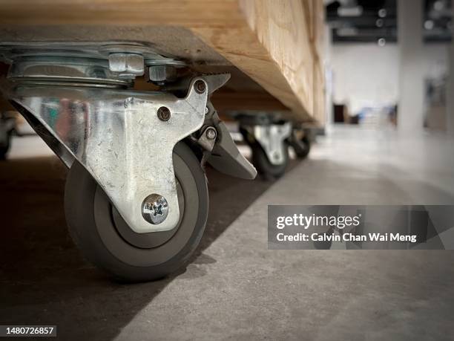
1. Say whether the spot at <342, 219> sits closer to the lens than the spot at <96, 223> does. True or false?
False.
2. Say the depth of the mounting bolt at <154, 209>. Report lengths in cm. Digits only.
40.9
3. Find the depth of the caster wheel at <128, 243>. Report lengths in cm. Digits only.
41.5
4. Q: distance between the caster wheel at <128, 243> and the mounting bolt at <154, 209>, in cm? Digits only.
2.4
